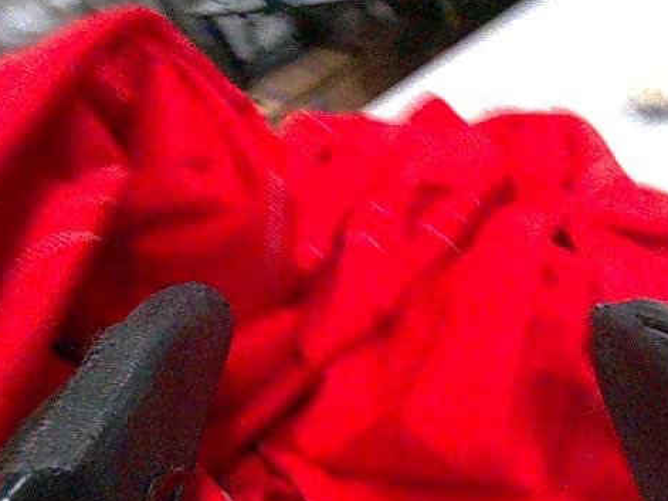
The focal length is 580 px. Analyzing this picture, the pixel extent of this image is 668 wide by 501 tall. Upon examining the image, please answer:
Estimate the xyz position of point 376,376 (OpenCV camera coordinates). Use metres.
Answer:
(0.009, 0.028, 0.127)

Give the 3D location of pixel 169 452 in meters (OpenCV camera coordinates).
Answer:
(-0.021, 0.026, 0.074)

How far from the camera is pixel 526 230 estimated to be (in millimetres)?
146

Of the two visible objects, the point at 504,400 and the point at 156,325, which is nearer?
the point at 156,325

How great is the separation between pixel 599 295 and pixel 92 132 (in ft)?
0.372

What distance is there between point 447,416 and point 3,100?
0.103 m

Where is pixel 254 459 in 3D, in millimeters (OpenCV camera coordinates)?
(-17, 45, 123)

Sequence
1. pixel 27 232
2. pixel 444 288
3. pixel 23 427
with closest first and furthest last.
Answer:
pixel 23 427
pixel 27 232
pixel 444 288

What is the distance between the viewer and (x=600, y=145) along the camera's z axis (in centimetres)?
19.4

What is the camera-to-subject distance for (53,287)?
9.7 cm

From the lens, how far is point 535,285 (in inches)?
5.16

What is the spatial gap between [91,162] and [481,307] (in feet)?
0.289

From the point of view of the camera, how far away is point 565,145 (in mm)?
194

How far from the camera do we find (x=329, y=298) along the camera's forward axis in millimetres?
141

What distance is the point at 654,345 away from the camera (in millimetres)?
78

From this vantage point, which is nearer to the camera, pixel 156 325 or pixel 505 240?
pixel 156 325

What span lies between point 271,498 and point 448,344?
0.048 metres

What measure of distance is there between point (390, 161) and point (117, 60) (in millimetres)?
83

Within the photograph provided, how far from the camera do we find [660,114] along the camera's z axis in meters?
0.353

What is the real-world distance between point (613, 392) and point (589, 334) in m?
0.011

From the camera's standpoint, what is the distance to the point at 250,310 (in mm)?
138

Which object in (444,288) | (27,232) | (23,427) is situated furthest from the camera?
(444,288)

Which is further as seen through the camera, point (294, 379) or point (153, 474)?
point (294, 379)
